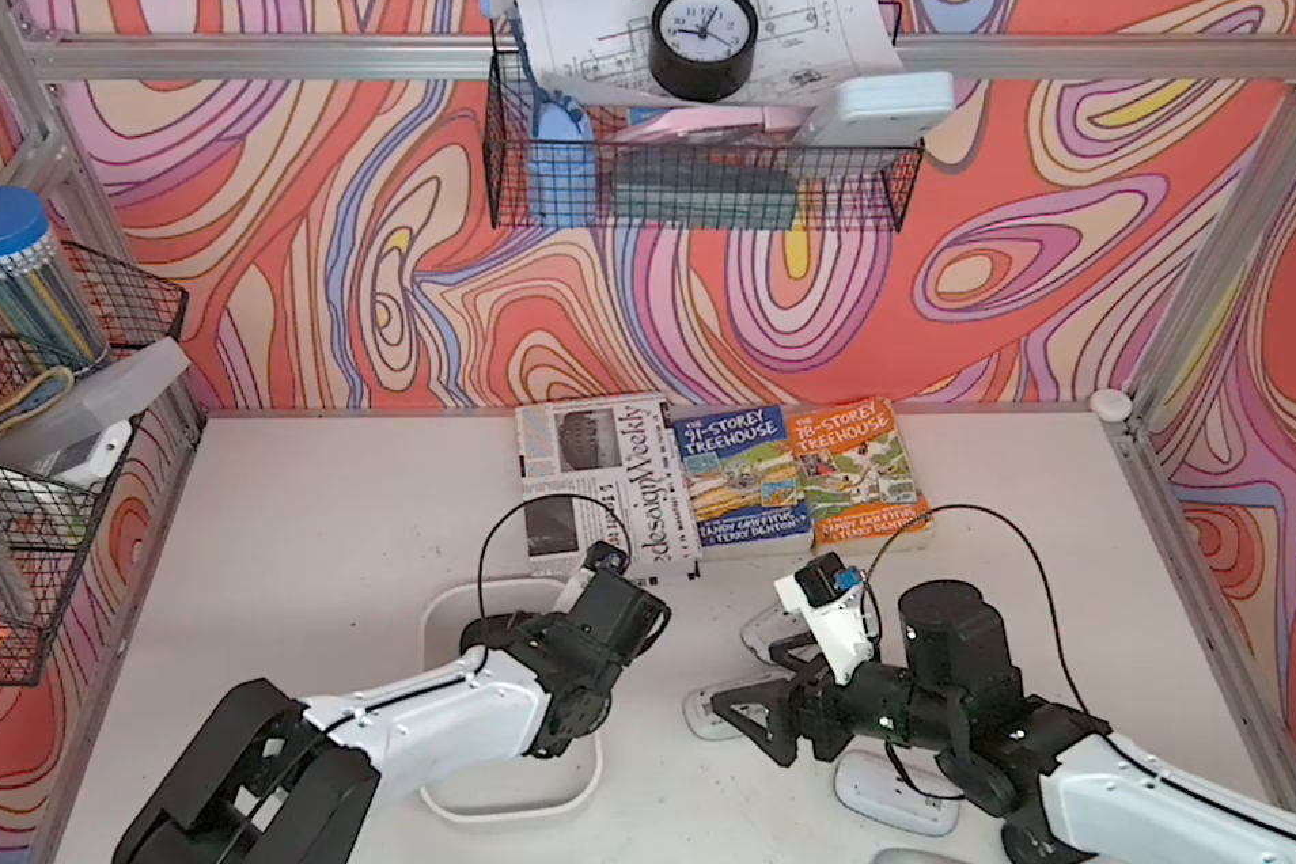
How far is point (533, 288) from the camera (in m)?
1.13
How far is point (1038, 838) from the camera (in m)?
0.63
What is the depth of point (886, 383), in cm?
125.6
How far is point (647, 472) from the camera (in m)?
1.12
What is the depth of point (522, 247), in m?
1.09
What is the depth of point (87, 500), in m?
0.72
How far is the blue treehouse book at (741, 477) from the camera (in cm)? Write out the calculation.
Edges: (687, 488), (795, 466)
Actual span: about 12.6 cm
Span in pixels = sqrt((795 - 687)^2 + (488 - 466)^2) = 110 px
Focal length: about 1000 px
Distance from the camera = focal length * actual span / span in pixels = 1000 * 12.6 / 110 = 114.5 cm
